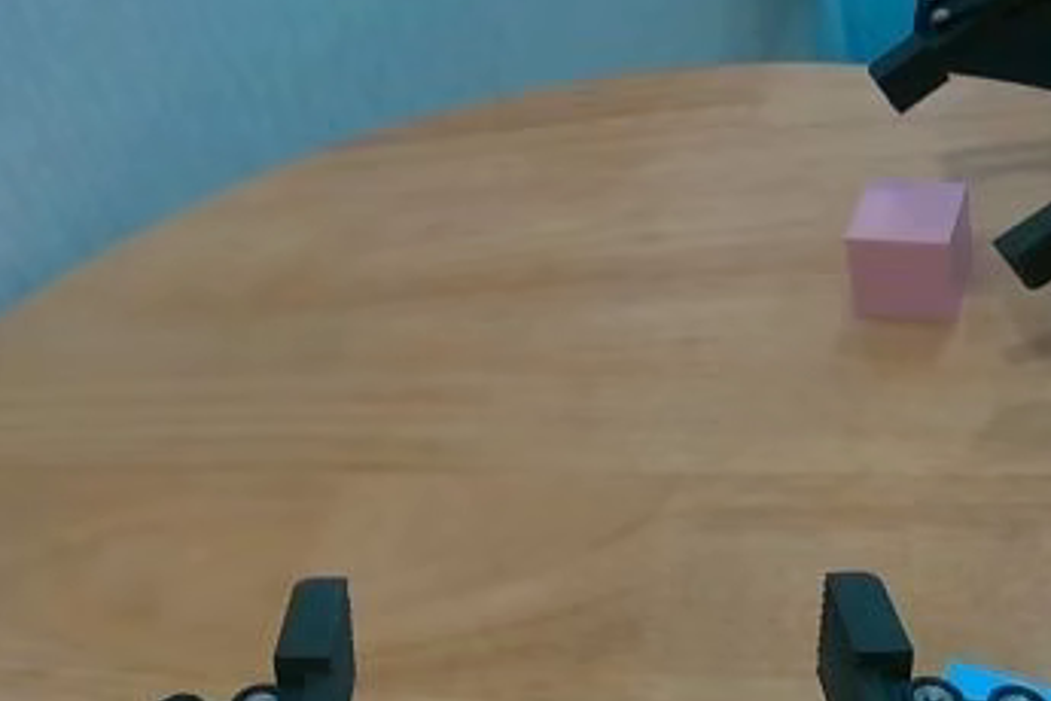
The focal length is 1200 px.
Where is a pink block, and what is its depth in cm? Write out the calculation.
Location: (912, 227)
Edge pixels: (909, 181), (909, 318)
Span in the image = 318 - 181 = 137 px
True span ≈ 4.1 cm
Depth = focal length × true span / span in the image = 1200 × 4.1 / 137 = 35.9 cm
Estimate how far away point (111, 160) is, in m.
0.570
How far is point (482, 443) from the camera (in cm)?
37.0
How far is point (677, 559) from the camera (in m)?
0.314
